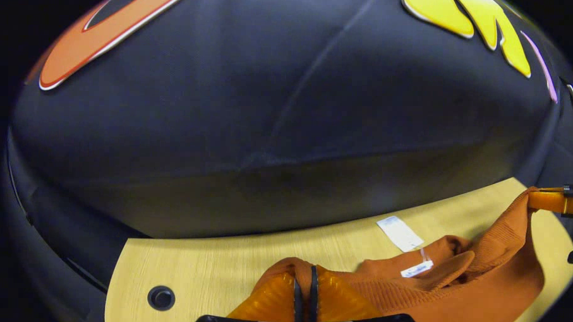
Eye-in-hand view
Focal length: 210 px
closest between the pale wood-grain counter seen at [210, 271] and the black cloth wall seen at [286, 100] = black cloth wall
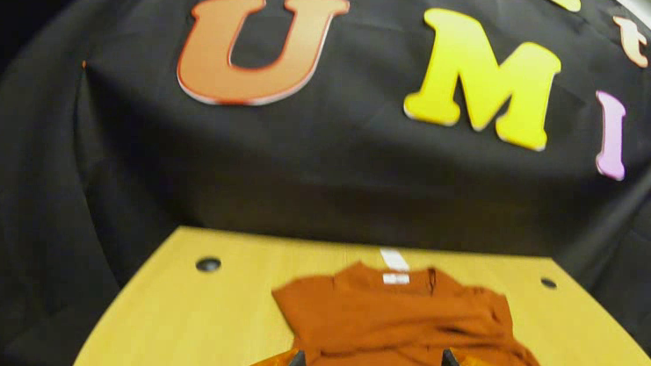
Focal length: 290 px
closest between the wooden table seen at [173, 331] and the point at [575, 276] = wooden table seen at [173, 331]
